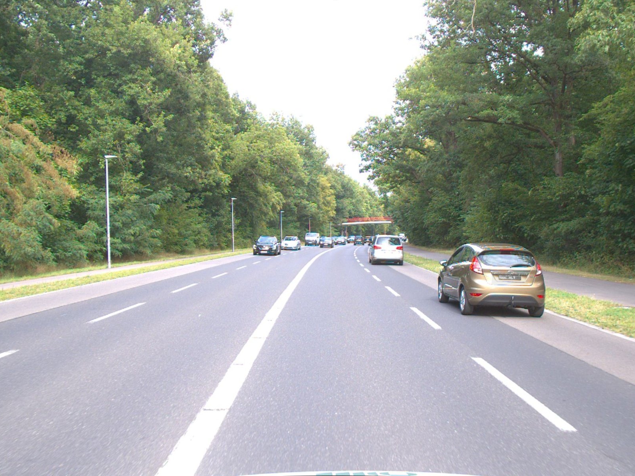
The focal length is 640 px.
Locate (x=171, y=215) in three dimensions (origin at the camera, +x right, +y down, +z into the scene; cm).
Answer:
(-1196, -173, 5290)

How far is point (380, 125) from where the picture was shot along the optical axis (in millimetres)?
73298

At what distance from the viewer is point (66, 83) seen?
129 ft

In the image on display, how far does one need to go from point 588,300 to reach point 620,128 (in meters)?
13.1

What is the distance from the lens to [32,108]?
3352cm

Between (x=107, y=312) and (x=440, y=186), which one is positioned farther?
(x=440, y=186)

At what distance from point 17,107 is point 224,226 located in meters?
36.6

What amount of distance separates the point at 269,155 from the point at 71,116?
32715 mm

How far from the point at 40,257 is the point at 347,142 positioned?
52.6 meters

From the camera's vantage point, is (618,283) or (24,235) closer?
(618,283)

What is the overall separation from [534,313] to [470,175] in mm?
32356

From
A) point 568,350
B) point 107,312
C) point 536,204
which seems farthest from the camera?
point 536,204

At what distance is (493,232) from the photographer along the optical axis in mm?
45784

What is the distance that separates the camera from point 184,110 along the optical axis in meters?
44.5

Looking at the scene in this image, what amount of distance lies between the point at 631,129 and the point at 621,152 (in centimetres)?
387

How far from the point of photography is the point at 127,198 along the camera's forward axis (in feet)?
121

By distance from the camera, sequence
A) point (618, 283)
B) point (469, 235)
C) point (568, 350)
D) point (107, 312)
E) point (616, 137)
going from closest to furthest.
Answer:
point (568, 350), point (107, 312), point (618, 283), point (616, 137), point (469, 235)

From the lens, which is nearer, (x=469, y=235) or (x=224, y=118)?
(x=469, y=235)

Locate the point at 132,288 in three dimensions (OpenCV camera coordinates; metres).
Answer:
(-5.22, 1.36, 18.20)

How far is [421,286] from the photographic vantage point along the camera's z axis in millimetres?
20589

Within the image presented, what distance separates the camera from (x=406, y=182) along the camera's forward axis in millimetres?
78842

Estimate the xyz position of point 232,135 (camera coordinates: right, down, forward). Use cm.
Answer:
(-1024, -1184, 7788)

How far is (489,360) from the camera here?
26.7 ft
